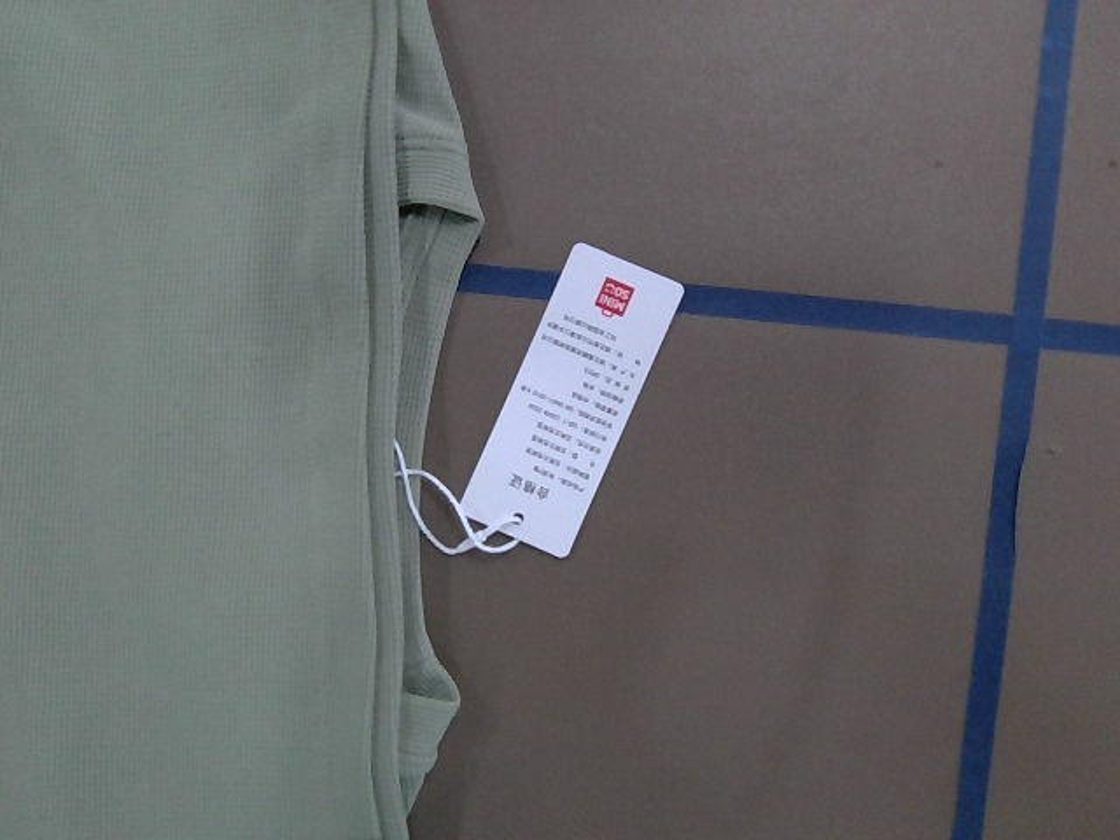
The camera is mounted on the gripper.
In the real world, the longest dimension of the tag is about 9.8 centimeters.
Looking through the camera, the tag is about 27.0 centimeters away.
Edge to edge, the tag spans 4.0 centimeters.
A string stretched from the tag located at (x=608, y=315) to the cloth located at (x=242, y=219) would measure 12.9 centimeters.
